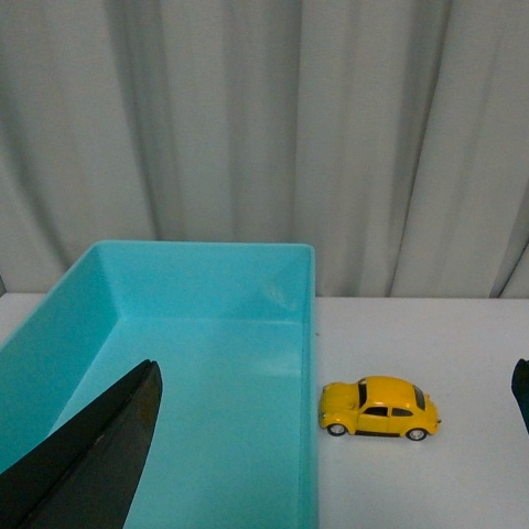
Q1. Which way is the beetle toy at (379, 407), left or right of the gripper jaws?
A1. right

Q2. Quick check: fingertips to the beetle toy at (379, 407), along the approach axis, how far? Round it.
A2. 19 centimetres

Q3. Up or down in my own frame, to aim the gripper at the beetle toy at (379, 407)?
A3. down

